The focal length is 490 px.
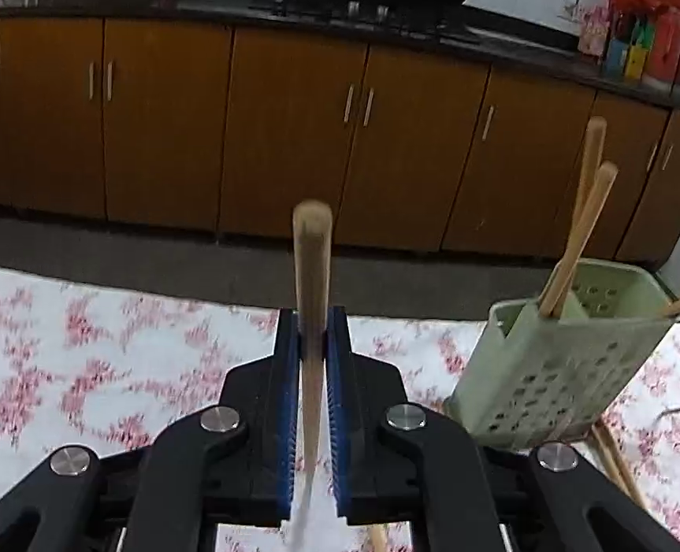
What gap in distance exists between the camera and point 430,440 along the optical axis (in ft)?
0.251

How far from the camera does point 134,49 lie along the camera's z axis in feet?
3.856

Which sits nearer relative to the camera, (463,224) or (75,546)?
(75,546)

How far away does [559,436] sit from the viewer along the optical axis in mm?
364

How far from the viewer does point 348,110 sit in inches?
53.82

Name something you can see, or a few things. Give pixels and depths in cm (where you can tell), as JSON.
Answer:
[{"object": "wooden chopstick", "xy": [313, 273]}, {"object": "green perforated utensil holder", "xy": [558, 367], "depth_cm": 29.7}]

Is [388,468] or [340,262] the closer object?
[388,468]

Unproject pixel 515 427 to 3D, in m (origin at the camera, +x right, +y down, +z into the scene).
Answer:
(0.134, 0.119, 0.344)

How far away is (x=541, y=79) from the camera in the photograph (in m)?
1.358

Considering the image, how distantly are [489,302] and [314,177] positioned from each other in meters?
0.731

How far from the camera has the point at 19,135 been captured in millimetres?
1277

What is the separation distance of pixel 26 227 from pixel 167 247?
0.538 meters

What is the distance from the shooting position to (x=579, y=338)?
0.913 ft

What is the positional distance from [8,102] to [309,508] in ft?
5.012

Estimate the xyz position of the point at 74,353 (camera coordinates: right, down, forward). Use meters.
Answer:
(-0.212, 0.070, 0.349)

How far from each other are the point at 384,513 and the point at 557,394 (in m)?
0.295

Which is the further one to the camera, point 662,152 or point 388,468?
point 662,152

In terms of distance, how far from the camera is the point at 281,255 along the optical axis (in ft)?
5.416
